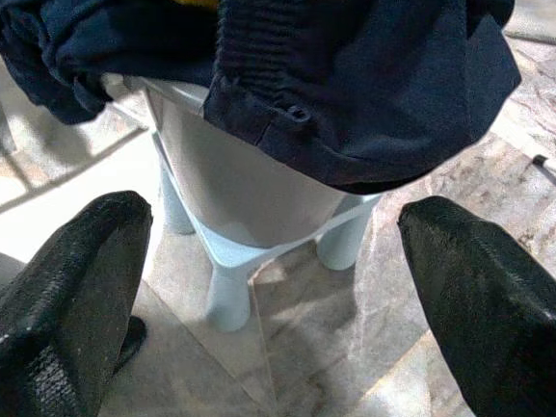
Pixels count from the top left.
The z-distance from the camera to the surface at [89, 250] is 2.7 inches.
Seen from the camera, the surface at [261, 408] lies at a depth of 26.9 inches.
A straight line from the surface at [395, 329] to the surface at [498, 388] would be 30.0 inches long.
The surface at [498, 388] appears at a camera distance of 2.6 inches.
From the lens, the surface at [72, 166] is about 33.9 inches away.
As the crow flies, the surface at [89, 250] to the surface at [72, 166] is 35.5 inches.
